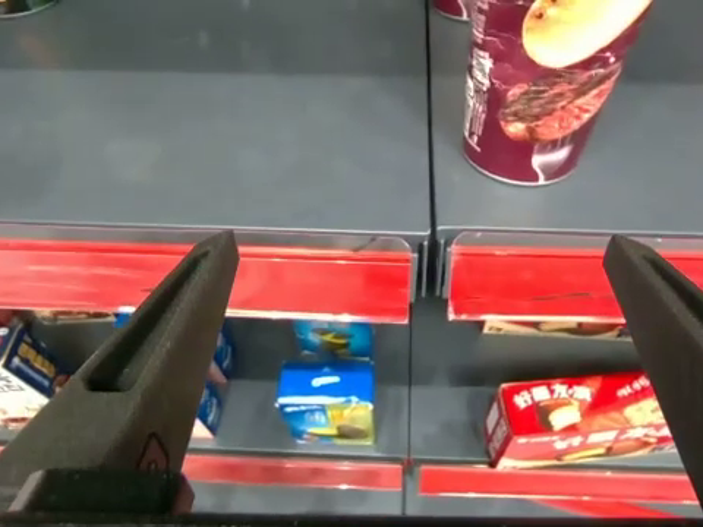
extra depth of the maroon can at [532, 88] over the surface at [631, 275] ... 3.9in.
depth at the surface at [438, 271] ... 9.4in.
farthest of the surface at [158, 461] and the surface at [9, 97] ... The surface at [9, 97].
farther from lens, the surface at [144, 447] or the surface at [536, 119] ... The surface at [536, 119].
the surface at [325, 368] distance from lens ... 19.4in.
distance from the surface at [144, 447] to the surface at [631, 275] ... 4.1in.
